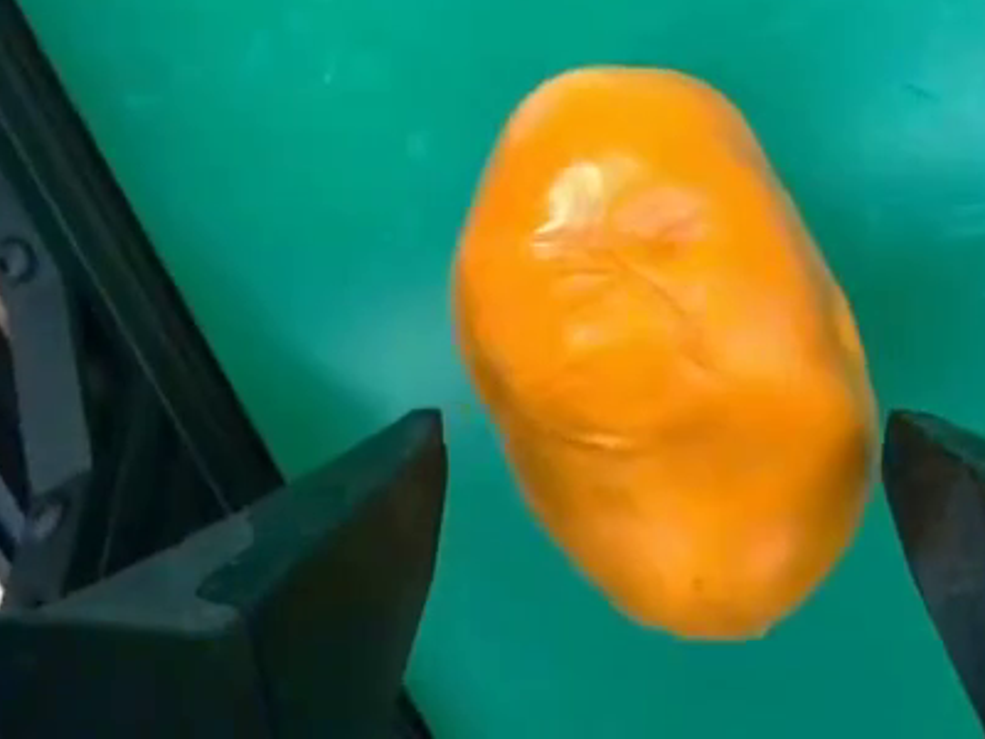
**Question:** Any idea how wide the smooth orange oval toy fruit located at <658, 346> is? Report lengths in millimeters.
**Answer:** My estimate is 55 mm.

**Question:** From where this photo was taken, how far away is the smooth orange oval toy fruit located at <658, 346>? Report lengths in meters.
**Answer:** Approximately 0.110 m.

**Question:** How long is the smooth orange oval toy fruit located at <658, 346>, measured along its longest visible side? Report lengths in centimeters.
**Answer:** close to 8.7 cm

